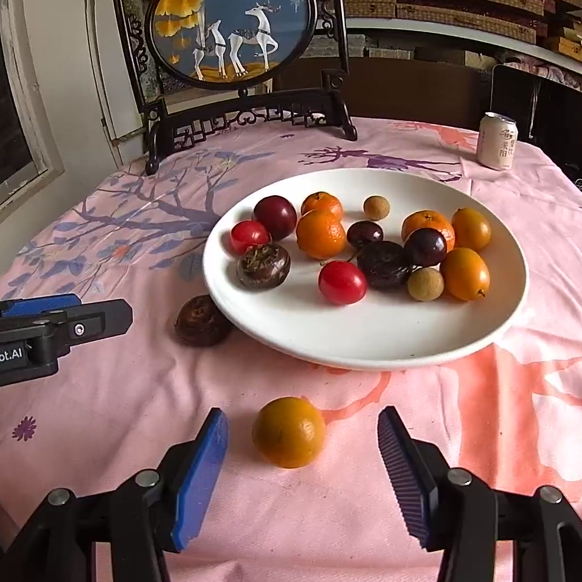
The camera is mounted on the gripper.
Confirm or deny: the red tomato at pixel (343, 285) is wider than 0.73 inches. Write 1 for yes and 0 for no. 1
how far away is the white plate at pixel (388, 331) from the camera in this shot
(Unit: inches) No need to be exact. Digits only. 8
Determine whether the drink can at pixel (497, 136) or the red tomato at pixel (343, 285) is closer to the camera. red tomato
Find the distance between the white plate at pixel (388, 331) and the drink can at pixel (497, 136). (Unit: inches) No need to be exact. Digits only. 17
